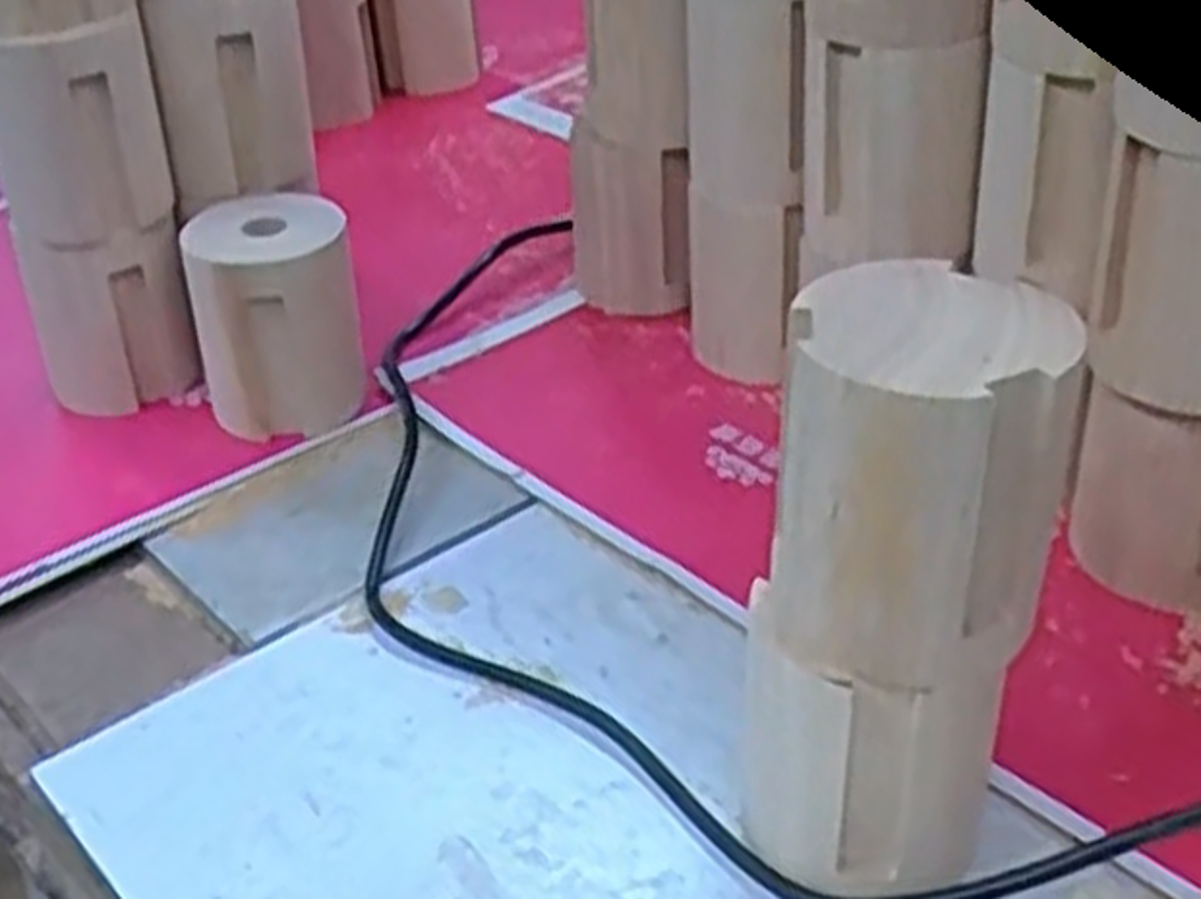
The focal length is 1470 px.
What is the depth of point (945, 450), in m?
0.39
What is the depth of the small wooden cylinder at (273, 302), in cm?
73.2
